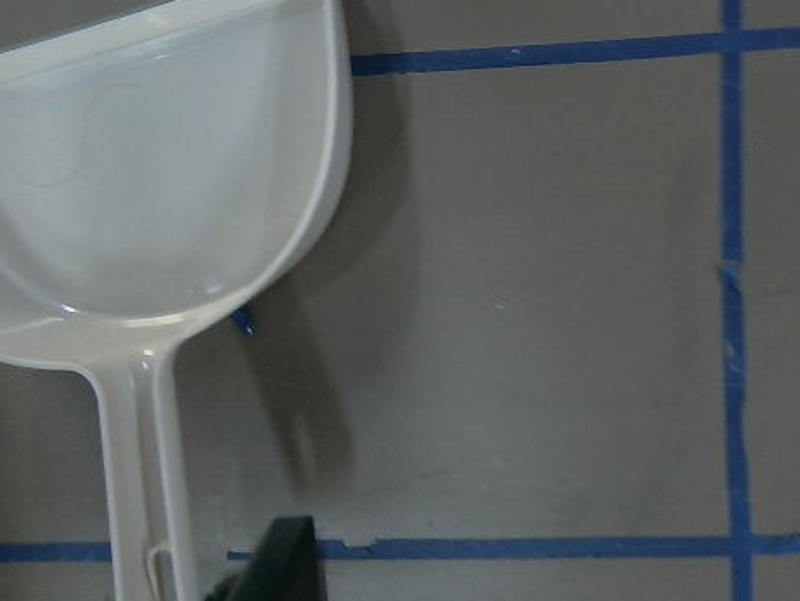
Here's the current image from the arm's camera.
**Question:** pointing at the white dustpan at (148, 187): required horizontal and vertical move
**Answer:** 19.4 centimetres to the left, 5.5 centimetres up

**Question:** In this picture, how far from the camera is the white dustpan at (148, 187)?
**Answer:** About 42.0 centimetres

